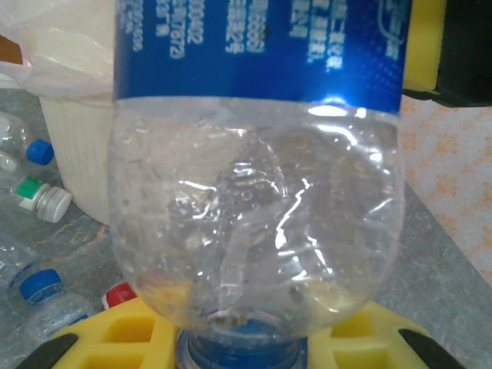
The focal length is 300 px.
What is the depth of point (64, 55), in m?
0.176
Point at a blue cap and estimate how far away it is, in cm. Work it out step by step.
Pixel: (40, 153)
Opposite edges: (36, 163), (44, 141)
Apparent size = sqrt((44 - 36)**2 + (163 - 141)**2) = 23 px
Actual size ~ 3.0 cm
Depth = focal length * actual size / apparent size = 300 * 3.0 / 23 = 39.1 cm
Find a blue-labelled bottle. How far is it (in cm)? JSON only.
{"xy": [257, 173], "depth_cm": 6.0}
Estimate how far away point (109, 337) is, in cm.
6.3
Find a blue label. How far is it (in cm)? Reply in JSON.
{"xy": [325, 51], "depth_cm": 5.4}
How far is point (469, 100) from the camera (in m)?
0.098
